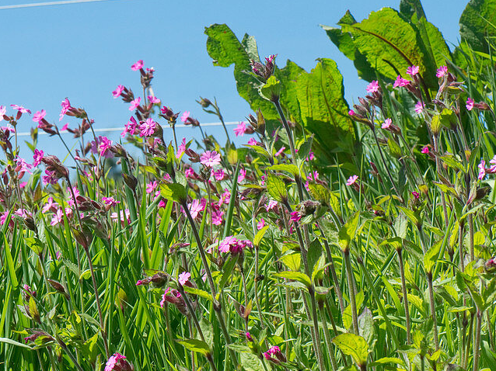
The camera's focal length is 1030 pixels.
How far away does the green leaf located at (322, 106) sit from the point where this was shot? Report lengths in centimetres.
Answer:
Its depth is about 163.9 cm.
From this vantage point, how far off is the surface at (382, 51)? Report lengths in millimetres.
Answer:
It's about 1684 mm away.
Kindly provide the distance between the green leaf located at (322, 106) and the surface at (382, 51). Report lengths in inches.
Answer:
Approximately 5.8 in.
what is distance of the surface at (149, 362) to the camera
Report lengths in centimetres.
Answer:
It's roughly 105.5 cm from the lens.
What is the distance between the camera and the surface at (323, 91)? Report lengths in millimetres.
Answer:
Roughly 1626 mm from the viewpoint.
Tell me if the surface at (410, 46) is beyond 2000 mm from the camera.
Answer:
No
